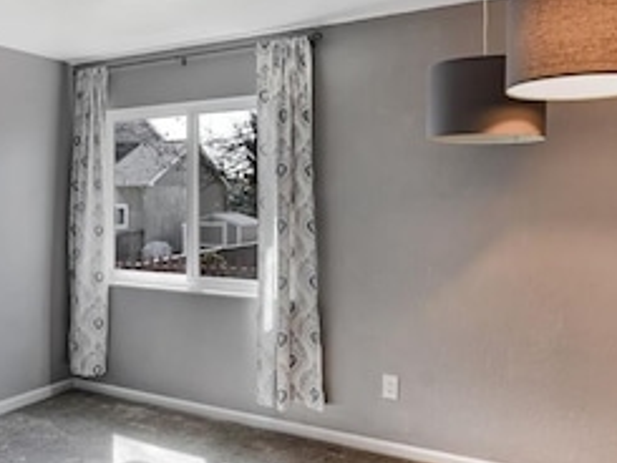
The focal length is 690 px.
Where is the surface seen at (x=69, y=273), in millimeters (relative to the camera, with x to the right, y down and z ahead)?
(-1766, 301, 4858)

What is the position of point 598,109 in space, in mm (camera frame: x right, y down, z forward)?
(1331, -588, 3490)

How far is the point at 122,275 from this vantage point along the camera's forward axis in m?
4.80

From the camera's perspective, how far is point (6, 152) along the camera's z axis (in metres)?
4.31

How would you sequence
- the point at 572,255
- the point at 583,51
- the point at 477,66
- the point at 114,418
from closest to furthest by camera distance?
the point at 583,51 < the point at 477,66 < the point at 572,255 < the point at 114,418

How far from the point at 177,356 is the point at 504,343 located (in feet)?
6.77

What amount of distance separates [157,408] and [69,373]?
0.81 metres

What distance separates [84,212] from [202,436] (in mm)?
1756

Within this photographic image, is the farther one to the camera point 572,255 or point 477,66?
point 572,255

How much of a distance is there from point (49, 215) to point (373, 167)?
92.0 inches

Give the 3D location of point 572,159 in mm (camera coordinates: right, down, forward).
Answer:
(1235, -356, 3548)

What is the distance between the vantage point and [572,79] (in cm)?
223

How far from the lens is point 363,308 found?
4044 mm

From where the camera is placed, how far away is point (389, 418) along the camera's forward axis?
4019 millimetres

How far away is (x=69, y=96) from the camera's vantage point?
15.8 ft

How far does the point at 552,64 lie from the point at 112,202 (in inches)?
135

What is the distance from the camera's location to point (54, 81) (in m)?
4.66

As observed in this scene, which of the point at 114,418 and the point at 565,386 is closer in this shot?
the point at 565,386

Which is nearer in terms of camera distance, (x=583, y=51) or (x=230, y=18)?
(x=583, y=51)

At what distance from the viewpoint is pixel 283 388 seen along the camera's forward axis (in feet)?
13.4

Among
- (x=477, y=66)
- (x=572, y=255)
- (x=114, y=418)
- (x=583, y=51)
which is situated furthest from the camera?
(x=114, y=418)

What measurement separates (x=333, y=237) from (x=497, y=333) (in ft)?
3.30

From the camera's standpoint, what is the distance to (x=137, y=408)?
14.9 feet
